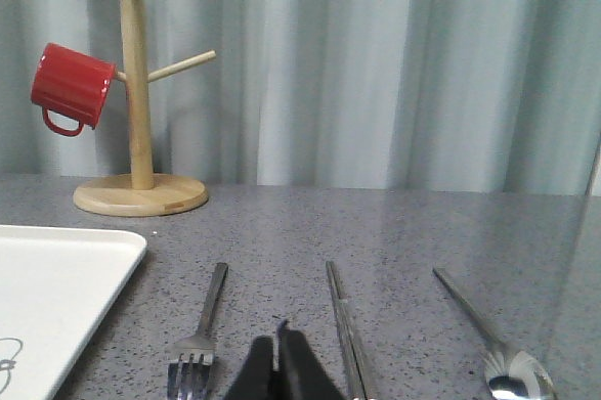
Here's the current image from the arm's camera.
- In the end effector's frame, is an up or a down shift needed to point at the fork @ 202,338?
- Down.
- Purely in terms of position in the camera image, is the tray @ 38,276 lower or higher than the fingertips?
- Higher.
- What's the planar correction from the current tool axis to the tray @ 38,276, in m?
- 0.181m left, 0.095m down.
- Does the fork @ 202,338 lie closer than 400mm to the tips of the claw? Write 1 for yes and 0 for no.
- 1
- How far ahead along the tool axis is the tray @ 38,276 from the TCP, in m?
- 0.251m.
